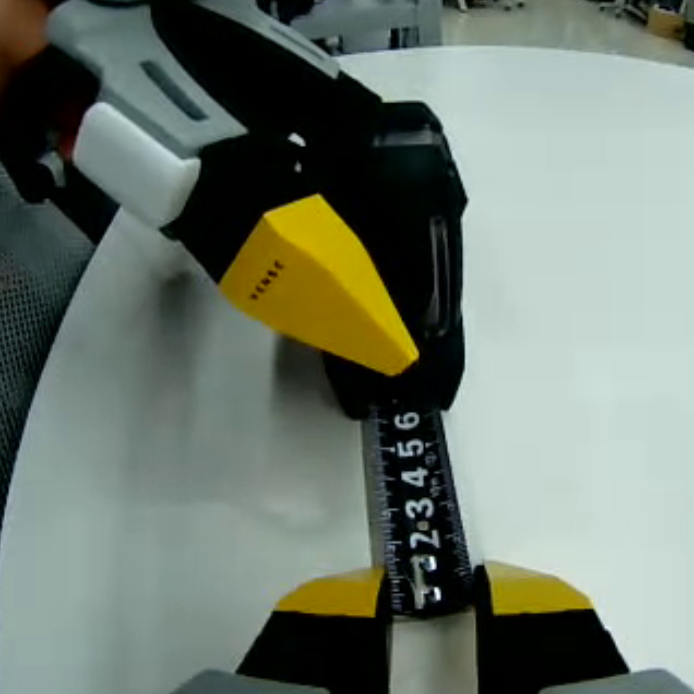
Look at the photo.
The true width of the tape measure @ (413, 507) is 2.4 centimetres.
